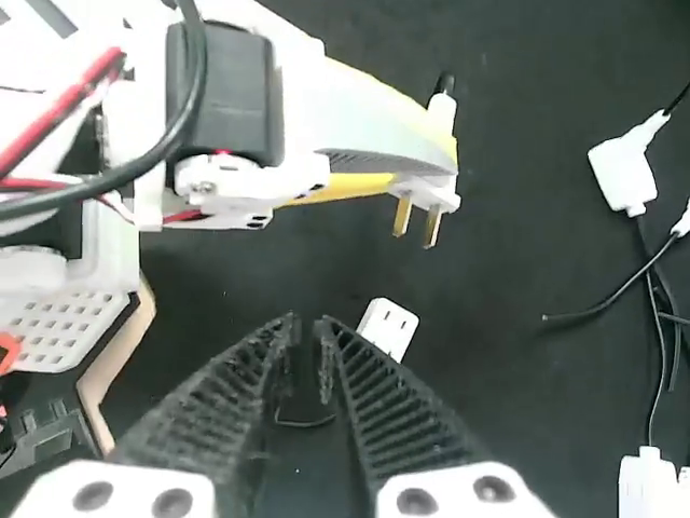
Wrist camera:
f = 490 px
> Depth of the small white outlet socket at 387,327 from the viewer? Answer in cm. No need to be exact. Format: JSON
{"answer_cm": 31}
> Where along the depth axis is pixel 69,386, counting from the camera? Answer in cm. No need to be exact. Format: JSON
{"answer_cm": 29}
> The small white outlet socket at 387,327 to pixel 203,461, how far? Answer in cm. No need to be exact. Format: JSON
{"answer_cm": 24}
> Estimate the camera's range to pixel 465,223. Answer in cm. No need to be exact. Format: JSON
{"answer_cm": 34}
